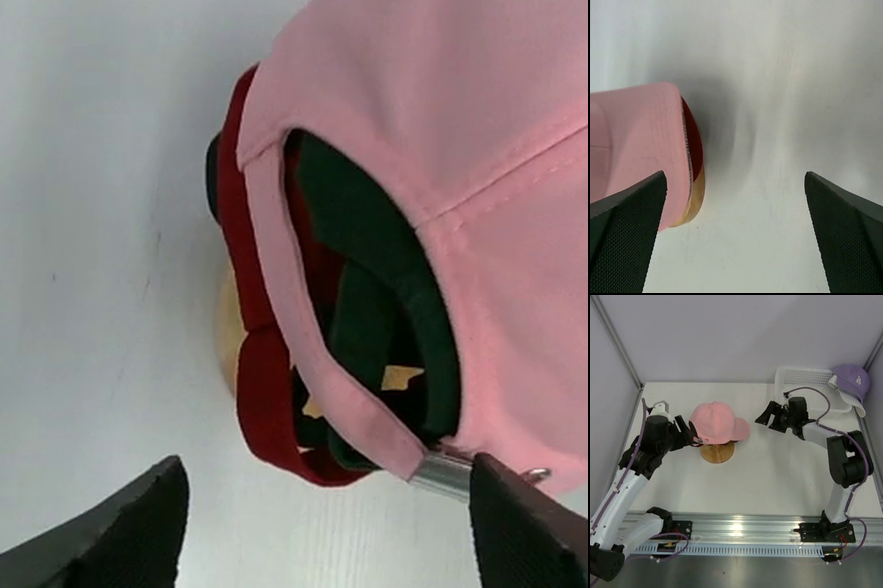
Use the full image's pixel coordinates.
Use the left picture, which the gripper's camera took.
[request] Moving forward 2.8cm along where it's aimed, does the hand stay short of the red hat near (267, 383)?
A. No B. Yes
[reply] B. Yes
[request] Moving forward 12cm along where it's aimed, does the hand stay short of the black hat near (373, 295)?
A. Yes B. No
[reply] B. No
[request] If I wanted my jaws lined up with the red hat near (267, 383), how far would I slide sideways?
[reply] 0.7in left
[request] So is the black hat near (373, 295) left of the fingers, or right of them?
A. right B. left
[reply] A. right
